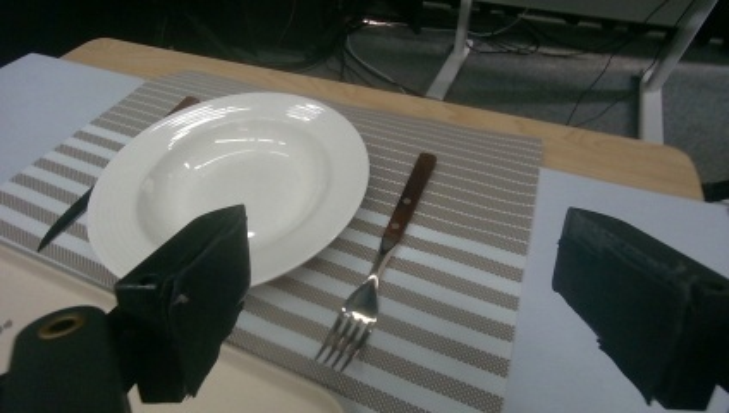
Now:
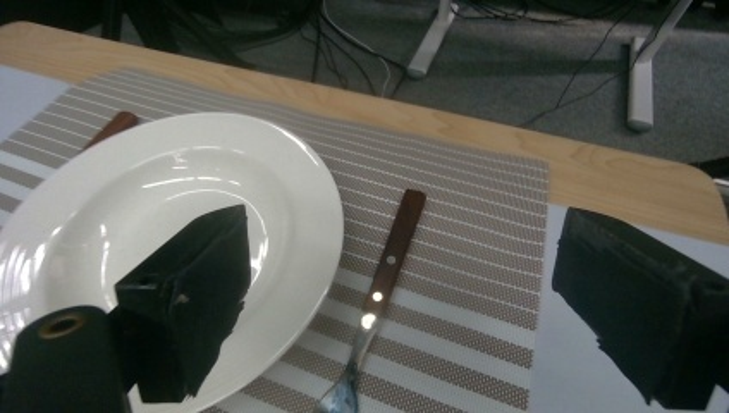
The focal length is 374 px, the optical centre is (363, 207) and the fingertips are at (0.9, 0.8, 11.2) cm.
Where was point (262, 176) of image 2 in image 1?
[305, 139]
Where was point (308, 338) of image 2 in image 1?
[334, 255]
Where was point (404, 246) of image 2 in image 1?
[418, 195]
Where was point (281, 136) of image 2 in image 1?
[321, 111]
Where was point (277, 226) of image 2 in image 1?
[315, 173]
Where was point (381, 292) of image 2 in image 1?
[398, 223]
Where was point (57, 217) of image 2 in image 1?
[141, 168]
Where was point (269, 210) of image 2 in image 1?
[309, 163]
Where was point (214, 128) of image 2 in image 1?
[267, 103]
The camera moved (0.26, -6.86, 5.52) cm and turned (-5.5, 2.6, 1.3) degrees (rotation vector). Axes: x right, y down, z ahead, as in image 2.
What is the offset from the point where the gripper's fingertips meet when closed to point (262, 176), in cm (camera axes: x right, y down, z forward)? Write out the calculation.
Match in image 1: (305, 139)
Lens distortion: small
With the camera's turn undone = (305, 139) rotated by (5.5, -2.6, -1.3) degrees = (284, 102)
Parallax in y = 102 - 176 = -74 px
Pixels from centre = 102 - 207 = -105 px
Depth = (focal length * move down - pixels from centre * move ahead) / parallax = (374 * (-6.86) - (-105) * 5.52) / (-74) = (-2565.64 - (-579.6)) / (-74) = -1986.04 / (-74) = 26.8 cm
Right of the camera = (x - centre x) * depth / focal length = (262 - 363) * 26.8 / 374 = -7.2 cm
Down from the camera = (y - centre y) * depth / focal length = (176 - 207) * 26.8 / 374 = -2.2 cm
Offset = (right, down, depth) - fingertips = (-7.2, -2.2, 26.8) - (0.9, 0.8, 11.2) = (-8.1, -3.0, 15.6) cm
Would closing now pinch that exact spot? no
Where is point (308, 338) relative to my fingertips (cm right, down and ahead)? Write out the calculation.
Match in image 1: (334, 255)
Lens distortion: small
With the camera's turn undone = (334, 255) rotated by (5.5, -2.6, -1.3) degrees = (318, 220)
Parallax in y = 220 - 338 = -118 px
Pixels from centre = 220 - 207 = 13 px
Depth = (focal length * move down - pixels from centre * move ahead) / parallax = (374 * (-6.86) - 13 * 5.52) / (-118) = (-2565.64 - 71.76) / (-118) = -2637.4 / (-118) = 22.4 cm
Right of the camera = (x - centre x) * depth / focal length = (308 - 363) * 22.4 / 374 = -3.3 cm
Down from the camera = (y - centre y) * depth / focal length = (338 - 207) * 22.4 / 374 = 7.8 cm
Offset = (right, down, depth) - fingertips = (-3.3, 7.8, 22.4) - (0.9, 0.8, 11.2) = (-4.2, 7.0, 11.2) cm
Would closing now pinch that exact spot? no
